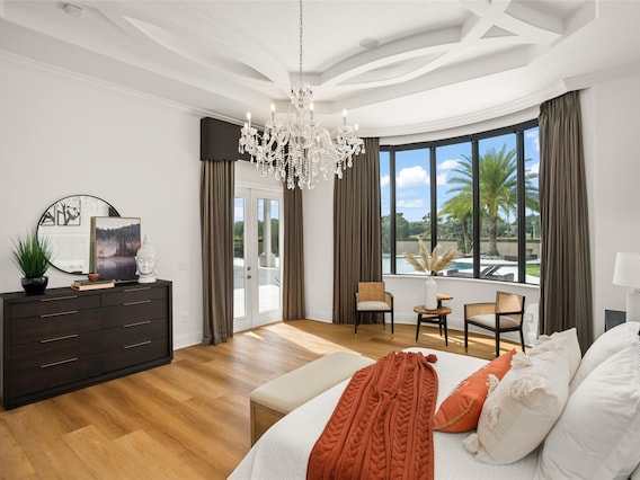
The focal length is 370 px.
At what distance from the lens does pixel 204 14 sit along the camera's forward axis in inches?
123

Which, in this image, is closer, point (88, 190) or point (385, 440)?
point (385, 440)

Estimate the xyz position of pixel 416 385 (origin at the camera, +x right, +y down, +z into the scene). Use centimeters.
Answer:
(53, 81, 206)

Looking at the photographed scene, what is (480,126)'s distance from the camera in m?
5.25

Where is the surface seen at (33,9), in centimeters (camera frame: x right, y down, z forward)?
(-219, -176, 287)

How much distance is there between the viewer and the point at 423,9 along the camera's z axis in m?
3.07

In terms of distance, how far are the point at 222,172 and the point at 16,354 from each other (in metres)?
2.90

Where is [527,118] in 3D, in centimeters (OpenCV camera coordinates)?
(264, -154, 473)

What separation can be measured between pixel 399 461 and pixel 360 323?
443 centimetres

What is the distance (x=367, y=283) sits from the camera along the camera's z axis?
18.2 ft

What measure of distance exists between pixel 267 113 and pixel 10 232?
120 inches

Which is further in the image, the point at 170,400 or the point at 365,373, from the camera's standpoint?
the point at 170,400

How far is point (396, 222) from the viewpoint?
20.1 feet

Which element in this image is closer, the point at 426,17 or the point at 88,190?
the point at 426,17

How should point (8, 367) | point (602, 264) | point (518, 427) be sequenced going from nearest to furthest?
point (518, 427) < point (8, 367) < point (602, 264)

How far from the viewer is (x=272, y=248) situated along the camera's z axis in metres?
5.98

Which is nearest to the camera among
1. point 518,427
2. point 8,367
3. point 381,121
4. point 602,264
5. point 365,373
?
point 518,427

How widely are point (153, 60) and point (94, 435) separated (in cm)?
328

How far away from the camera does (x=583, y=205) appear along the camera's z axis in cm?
386

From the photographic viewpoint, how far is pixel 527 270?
4974mm

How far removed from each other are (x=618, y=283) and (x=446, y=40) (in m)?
2.46

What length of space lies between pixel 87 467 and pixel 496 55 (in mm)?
4778

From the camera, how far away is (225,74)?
4.01 meters
